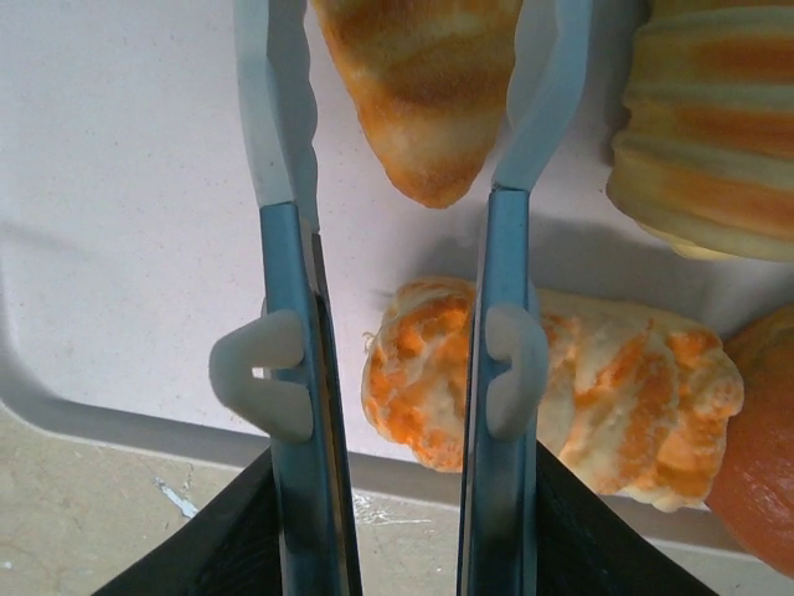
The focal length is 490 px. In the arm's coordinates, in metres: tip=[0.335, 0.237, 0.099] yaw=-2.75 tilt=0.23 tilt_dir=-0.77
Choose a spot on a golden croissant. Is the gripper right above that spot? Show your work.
Golden croissant: at (428, 87)
Going straight down, the gripper lands at: (420, 368)
Gap right in the image ≈ 0.002 m
Gap up in the image ≈ 0.076 m
Image right, in the arm's axes = (cos(yaw), sin(yaw)) = (cos(-2.75), sin(-2.75)) = (-0.924, -0.382)
Image up, in the arm's axes = (-sin(yaw), cos(yaw)) = (0.382, -0.924)
Move = gap right * image right + gap up * image up = 0.002 * (-0.924, -0.382) + 0.076 * (0.382, -0.924) = (0.027, -0.071) m
New position = tip + move = (0.335, 0.237) + (0.027, -0.071) = (0.362, 0.166) m
Distance to move = sqrt(0.027^2 + (-0.071)^2) = 0.076 m
Lined up (within 0.02 m)? 0.076 >= 0.02, so no
